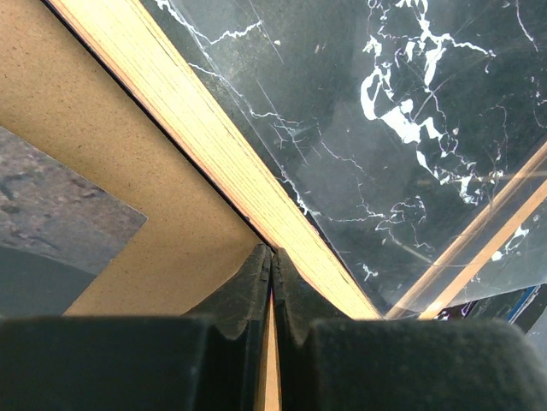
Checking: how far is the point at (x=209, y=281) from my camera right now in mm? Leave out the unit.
156

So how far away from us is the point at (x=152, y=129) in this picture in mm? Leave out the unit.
122

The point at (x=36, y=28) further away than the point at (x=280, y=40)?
No

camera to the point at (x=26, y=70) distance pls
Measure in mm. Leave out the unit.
101

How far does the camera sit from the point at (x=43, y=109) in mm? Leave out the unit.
106

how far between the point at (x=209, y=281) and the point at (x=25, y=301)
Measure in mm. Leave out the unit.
66

